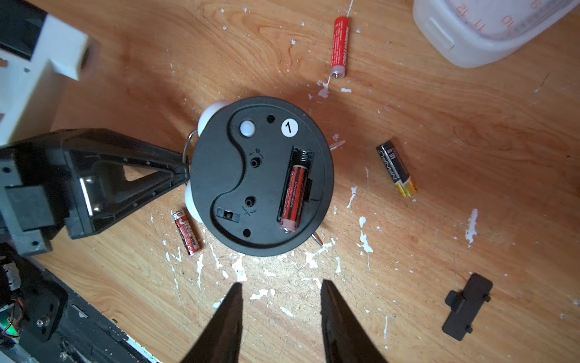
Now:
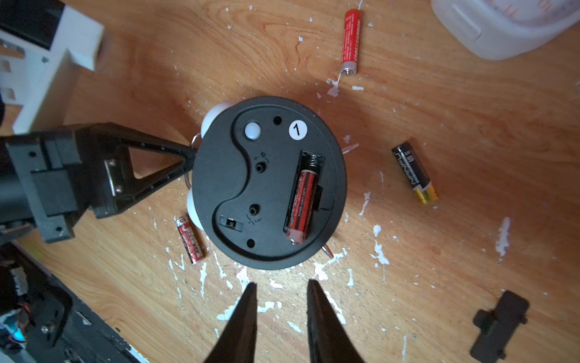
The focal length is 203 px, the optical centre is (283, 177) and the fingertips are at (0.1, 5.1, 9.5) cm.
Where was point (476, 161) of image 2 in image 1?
[450, 158]
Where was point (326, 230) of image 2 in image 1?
[315, 219]
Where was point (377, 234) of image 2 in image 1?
[363, 225]
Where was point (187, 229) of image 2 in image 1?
[184, 222]
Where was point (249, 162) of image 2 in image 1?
[245, 158]
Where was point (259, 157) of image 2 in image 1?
[253, 153]
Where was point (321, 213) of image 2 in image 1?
[311, 203]
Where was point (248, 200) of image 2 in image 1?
[244, 193]
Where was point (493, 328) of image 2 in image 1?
[462, 307]
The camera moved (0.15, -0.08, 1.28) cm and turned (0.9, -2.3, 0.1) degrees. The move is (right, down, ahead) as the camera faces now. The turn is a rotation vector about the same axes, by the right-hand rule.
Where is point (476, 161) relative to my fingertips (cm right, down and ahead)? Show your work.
In image 1: (450, 158)
Lens distortion: small
Corrected for the turn = (450, 158) rotated by (-0.9, 2.3, -0.1) degrees = (464, 160)
Parallax in x = 464 - 476 = -12 px
Pixels from centre = 464 - 283 = 181 px
Depth = (focal length * move right - pixels from centre * move ahead) / parallax = (203 * 0.15 - 181 * 1.28) / (-12) = (30.45 - 231.68) / (-12) = -201.23 / (-12) = 16.8 cm
Right of the camera = (x - centre x) * depth / focal length = (476 - 283) * 16.8 / 203 = 16.0 cm
Down from the camera = (y - centre y) * depth / focal length = (161 - 177) * 16.8 / 203 = -1.3 cm
From the fingertips = (right, down, depth) - fingertips = (16.0, -1.3, 16.8) - (0.1, 5.1, 9.5) = (15.9, -6.4, 7.3) cm
Is that point where the fingertips would close? no
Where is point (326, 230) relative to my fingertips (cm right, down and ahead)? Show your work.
In image 1: (315, 219)
Lens distortion: small
Corrected for the turn = (315, 219) rotated by (-0.9, 2.3, -0.1) degrees = (324, 223)
Parallax in y = 223 - 230 = -7 px, too small to triangulate
Estimated depth ≈ 13.9 cm
Right of the camera ≈ 2.9 cm
Down from the camera ≈ 3.4 cm
From the fingertips = (right, down, depth) - fingertips = (2.9, 3.4, 13.9) - (0.1, 5.1, 9.5) = (2.8, -1.7, 4.4) cm
Is that point where the fingertips would close? no
